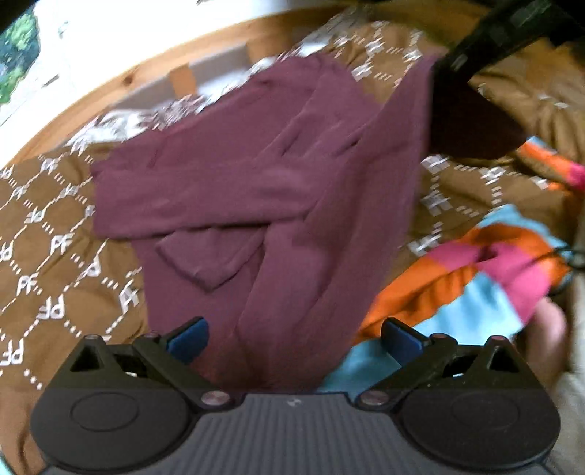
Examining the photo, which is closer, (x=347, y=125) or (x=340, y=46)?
(x=347, y=125)

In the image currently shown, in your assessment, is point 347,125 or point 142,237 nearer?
point 142,237

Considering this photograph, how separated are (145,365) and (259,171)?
255 millimetres

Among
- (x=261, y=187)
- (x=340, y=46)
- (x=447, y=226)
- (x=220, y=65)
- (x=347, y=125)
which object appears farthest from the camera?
(x=220, y=65)

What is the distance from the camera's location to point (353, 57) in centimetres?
38.3

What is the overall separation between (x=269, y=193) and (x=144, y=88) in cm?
44.8

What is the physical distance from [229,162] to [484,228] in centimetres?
30.0

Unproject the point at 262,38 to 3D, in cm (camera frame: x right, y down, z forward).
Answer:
(-7.4, -49.1, 47.4)

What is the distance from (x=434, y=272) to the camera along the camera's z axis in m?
0.20

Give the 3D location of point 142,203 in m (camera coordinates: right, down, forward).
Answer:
(-0.196, -0.064, 0.304)

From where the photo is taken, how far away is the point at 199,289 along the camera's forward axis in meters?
0.23

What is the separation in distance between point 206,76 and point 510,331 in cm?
67.5

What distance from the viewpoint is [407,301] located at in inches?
7.71

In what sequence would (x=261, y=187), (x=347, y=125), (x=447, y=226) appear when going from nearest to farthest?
(x=447, y=226) → (x=261, y=187) → (x=347, y=125)

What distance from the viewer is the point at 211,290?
0.740 feet

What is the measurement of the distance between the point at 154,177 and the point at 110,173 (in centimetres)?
8.6

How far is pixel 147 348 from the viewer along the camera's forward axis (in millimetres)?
80

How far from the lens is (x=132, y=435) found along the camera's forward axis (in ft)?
0.13

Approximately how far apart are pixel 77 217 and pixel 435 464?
41.8 centimetres

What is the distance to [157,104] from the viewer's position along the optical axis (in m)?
0.47

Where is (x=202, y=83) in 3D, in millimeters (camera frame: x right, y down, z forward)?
(-210, -383, 499)

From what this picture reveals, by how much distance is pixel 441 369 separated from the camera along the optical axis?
0.240 ft

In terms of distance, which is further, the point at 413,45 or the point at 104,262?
the point at 413,45
